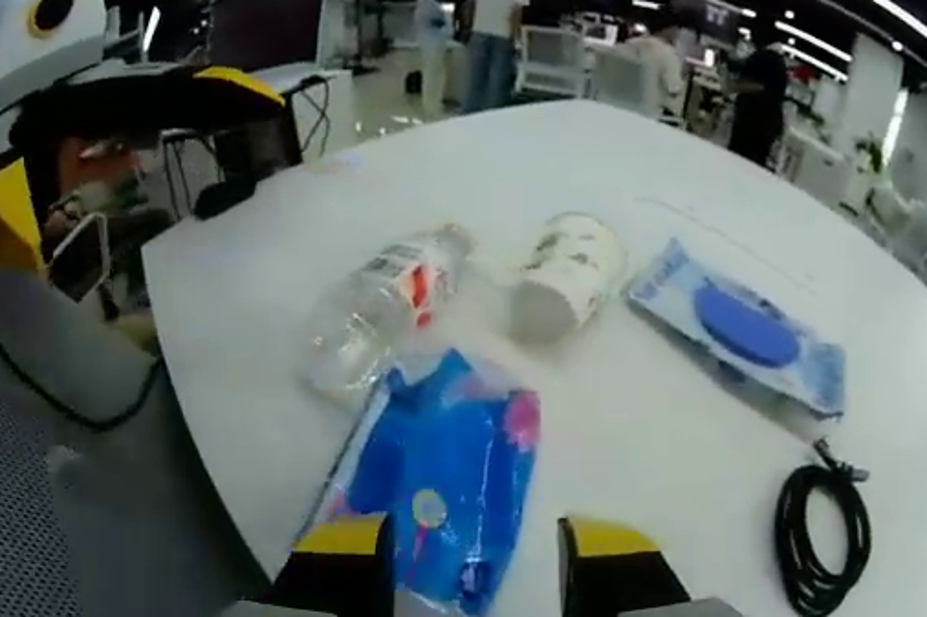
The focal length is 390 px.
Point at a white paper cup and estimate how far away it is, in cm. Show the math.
Position in the image: (576, 270)
Edges: (528, 263), (601, 301)
Apparent span = sqrt((601 - 528)^2 + (301 - 263)^2) = 82 px
Physical span ≈ 5.7 cm
Depth = focal length * physical span / apparent span = 390 * 5.7 / 82 = 27.1 cm
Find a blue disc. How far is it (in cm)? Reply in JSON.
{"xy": [753, 334], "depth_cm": 26.1}
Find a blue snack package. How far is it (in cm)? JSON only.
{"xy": [440, 453], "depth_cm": 18.9}
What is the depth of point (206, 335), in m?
0.27
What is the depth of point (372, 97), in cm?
394.7
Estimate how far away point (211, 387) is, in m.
0.24
